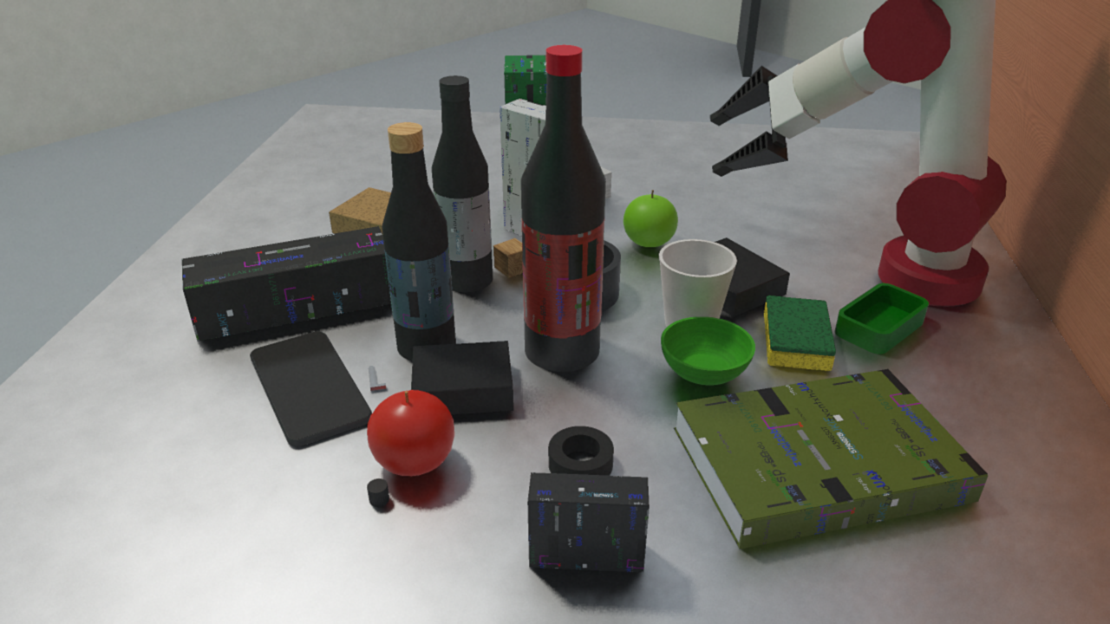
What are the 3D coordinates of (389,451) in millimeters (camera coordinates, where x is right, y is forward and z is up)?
(-131, 672, -111)

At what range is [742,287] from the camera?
904 millimetres

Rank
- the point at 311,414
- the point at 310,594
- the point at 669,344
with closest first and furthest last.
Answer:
the point at 310,594
the point at 311,414
the point at 669,344

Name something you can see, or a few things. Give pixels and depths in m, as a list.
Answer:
- cap [378, 492]: 0.670 m

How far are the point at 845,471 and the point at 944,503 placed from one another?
0.276 feet

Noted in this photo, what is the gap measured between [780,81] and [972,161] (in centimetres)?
23.6

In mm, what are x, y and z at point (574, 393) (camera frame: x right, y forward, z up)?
(18, 800, -76)

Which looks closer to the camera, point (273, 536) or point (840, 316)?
point (273, 536)

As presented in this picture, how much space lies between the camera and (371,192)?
3.596 feet

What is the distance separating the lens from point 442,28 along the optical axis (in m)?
4.24

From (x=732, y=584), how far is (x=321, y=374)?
0.42 meters

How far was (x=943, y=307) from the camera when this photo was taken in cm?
92.6

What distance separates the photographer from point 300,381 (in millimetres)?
801

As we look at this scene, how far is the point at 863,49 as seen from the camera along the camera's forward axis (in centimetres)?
88.3

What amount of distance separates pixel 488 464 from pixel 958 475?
37.7 cm

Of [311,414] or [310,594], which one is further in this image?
[311,414]

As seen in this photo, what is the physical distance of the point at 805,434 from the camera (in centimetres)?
70.7

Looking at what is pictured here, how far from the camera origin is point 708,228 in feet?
3.54
